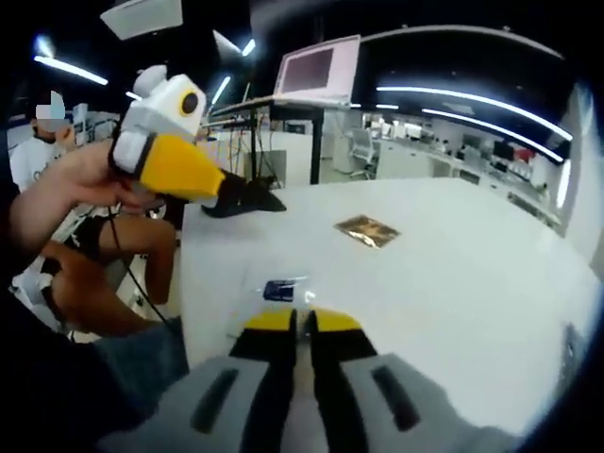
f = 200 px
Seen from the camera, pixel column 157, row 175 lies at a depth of 0.090 m.
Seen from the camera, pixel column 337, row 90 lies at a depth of 0.456 m.
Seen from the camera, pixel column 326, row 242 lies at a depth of 0.212 m.
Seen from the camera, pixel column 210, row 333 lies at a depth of 0.106 m.
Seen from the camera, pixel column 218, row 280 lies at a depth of 0.150 m.
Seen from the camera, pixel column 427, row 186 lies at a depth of 0.484 m.
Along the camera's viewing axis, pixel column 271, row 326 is 0.088 m out.
